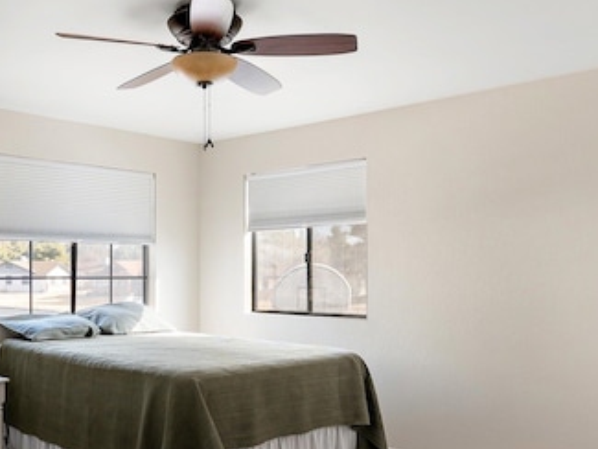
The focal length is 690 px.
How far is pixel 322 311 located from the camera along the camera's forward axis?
5.33 m

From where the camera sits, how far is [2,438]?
4025mm

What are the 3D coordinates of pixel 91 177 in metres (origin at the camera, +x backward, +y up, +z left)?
(-5.18, 0.37, 1.60)

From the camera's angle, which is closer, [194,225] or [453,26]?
[453,26]

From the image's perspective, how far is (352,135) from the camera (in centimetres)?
513

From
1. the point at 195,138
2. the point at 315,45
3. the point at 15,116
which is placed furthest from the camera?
the point at 195,138

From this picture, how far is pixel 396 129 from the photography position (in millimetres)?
4913

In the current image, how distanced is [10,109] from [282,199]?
7.06 ft

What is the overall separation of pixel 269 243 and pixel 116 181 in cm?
135

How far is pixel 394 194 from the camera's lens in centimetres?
490

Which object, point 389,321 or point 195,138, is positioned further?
point 195,138

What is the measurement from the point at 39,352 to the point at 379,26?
2665mm

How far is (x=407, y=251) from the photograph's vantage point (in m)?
4.83

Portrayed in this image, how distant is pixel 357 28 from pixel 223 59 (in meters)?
0.78

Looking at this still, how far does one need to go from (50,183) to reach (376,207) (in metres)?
2.35

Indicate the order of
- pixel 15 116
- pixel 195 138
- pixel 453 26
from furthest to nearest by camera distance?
pixel 195 138 > pixel 15 116 > pixel 453 26

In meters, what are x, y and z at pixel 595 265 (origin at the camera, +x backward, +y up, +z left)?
(-4.12, -0.25, -1.62)

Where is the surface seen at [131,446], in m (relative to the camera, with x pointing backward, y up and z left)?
(-3.35, -1.13, 0.85)

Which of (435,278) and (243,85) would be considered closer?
(243,85)

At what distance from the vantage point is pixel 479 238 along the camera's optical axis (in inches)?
178

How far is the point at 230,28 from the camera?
3054 mm

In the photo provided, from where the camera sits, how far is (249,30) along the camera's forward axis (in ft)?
10.9

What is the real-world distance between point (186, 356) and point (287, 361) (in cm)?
57
